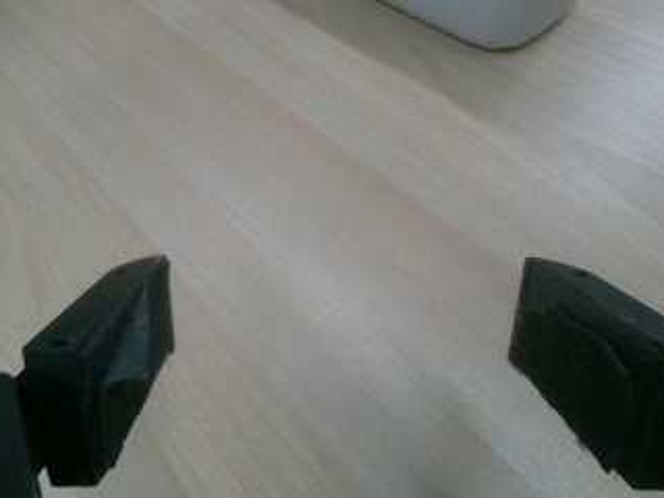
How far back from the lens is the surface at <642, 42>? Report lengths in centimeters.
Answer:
21.5 centimeters.
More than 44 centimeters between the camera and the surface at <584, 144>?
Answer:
No
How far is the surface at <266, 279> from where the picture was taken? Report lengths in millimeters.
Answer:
It's 153 millimeters away.
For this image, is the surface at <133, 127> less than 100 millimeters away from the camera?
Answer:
No
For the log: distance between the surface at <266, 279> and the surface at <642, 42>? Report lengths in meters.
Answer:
About 0.203 meters.
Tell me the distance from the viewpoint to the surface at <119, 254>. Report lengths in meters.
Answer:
0.158 meters or so.
